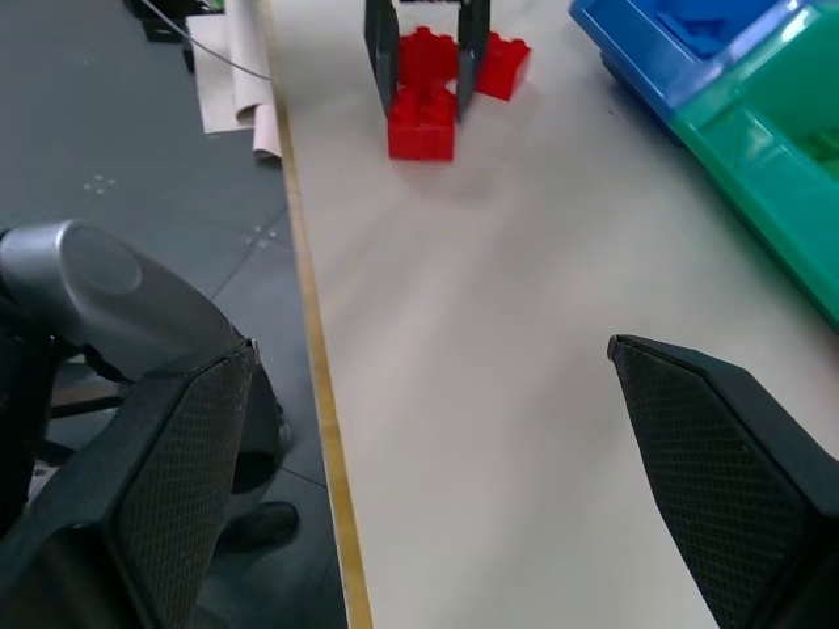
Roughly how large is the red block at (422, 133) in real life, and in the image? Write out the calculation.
True size ~ 3.6 cm
Edge pixels: (422, 91), (422, 160)
Apparent size = 160 - 91 = 69 px
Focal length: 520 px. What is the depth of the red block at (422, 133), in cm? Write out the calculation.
Distance = focal length * true size / apparent size = 520 * 3.6 / 69 = 27.1 cm
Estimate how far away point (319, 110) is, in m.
0.288
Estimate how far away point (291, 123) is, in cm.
27.8
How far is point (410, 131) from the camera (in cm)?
25.1
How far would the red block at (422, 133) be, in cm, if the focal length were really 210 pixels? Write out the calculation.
Distance = focal length * true size / apparent size = 210 * 3.6 / 69 = 11.0 cm
